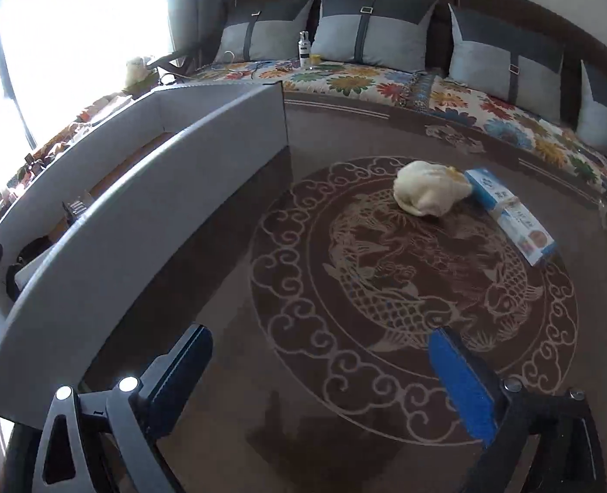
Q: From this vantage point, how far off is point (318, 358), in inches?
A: 7.2 inches from the camera.
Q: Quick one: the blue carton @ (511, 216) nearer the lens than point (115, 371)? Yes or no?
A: No.
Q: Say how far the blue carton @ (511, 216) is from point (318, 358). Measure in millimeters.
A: 249 millimeters or so.
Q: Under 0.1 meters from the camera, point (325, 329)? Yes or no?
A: No.
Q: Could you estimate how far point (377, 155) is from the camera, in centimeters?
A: 34.4 centimeters.
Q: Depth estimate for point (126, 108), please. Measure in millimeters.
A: Roughly 367 millimeters.
